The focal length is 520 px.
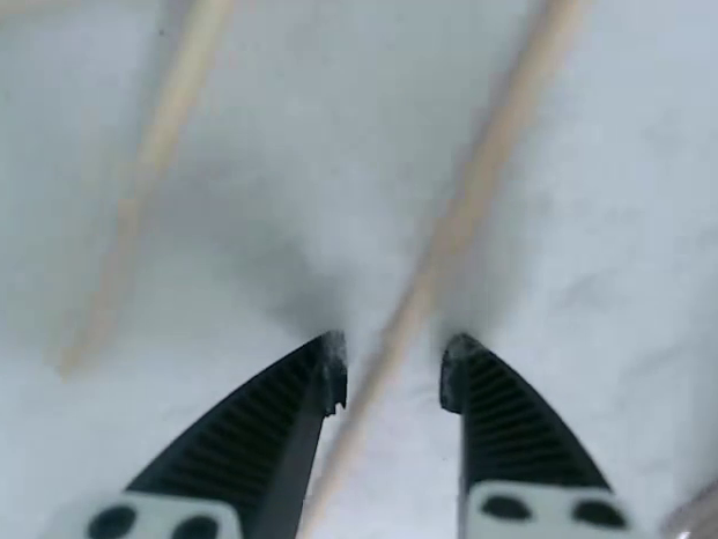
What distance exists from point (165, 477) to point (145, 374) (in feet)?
0.244

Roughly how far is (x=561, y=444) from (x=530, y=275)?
51mm

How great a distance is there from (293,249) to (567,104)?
71 mm

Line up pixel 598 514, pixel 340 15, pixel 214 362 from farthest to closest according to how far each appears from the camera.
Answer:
pixel 214 362 → pixel 340 15 → pixel 598 514

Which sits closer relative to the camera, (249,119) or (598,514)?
(598,514)

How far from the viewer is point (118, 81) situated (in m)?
0.115

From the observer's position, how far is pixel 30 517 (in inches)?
7.25

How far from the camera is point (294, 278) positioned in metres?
0.137

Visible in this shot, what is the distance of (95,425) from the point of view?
0.538ft

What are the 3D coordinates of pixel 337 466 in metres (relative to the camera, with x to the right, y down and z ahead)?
(-0.007, 0.063, 0.169)

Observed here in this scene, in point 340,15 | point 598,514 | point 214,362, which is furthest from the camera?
point 214,362

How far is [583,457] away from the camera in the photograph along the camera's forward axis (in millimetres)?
91

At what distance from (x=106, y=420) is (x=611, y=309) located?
150mm

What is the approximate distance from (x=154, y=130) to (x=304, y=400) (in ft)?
0.231

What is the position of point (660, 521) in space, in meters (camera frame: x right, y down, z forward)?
(0.097, 0.081, 0.170)

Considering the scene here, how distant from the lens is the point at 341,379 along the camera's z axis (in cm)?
13.8

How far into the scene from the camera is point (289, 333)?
14.5 centimetres

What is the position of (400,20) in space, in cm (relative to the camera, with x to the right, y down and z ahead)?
(0.9, -5.1, 10.8)

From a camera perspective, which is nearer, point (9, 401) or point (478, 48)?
point (478, 48)

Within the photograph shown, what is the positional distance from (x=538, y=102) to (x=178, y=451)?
0.100 metres

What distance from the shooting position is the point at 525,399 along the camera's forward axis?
0.106 m

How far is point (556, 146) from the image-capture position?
11.9cm

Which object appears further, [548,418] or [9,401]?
[9,401]
